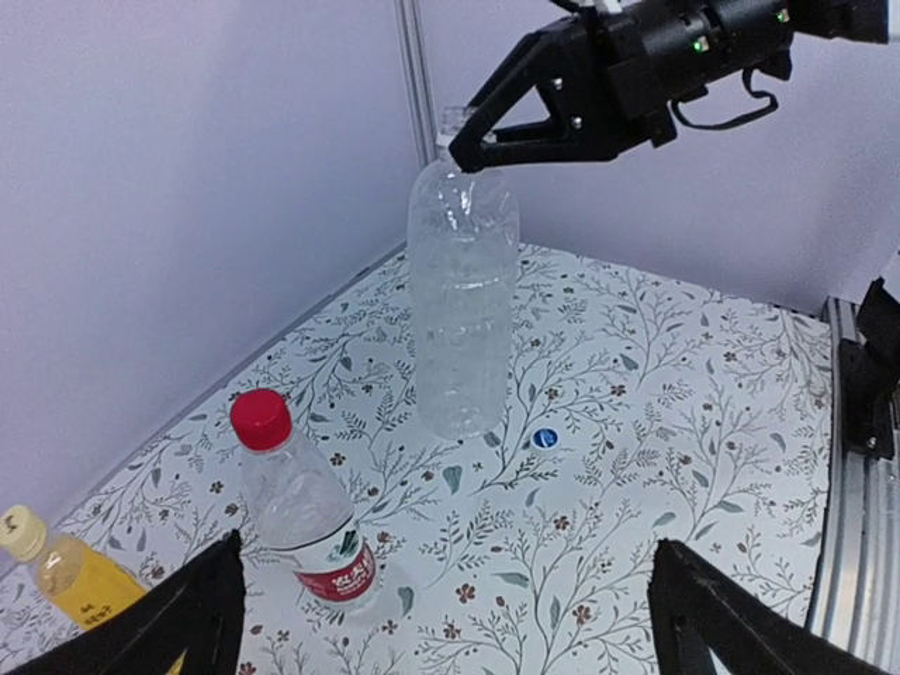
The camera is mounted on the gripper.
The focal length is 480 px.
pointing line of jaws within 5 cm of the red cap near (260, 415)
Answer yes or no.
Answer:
No
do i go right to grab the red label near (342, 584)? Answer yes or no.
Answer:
No
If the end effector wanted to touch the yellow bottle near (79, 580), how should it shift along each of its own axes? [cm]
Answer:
The gripper should go 22.2 cm left, 13.7 cm down and 5.7 cm forward.
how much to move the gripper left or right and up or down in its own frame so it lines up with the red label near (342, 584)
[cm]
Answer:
Aligning the claw with the red label near (342, 584) in the end effector's frame takes 7.4 cm left and 20.8 cm down.
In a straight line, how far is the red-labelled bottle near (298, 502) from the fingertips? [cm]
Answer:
Distance is 19.1 cm.
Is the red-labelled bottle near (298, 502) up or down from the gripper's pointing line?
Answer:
It's down in the gripper's frame.
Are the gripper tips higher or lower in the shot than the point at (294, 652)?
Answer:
In the shot, the gripper tips appear higher than the point at (294, 652).
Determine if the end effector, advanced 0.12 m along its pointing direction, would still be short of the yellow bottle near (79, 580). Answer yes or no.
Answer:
No
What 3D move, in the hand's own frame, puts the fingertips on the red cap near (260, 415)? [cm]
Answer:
Measured from the fingertips in the gripper's own frame, the red cap near (260, 415) lies 9.5 cm left, 5.1 cm down and 12.7 cm forward.
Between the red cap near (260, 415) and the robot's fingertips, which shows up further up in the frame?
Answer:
In the frame, the red cap near (260, 415) appears further up.
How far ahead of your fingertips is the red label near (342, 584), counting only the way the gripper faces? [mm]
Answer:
About 136 mm.
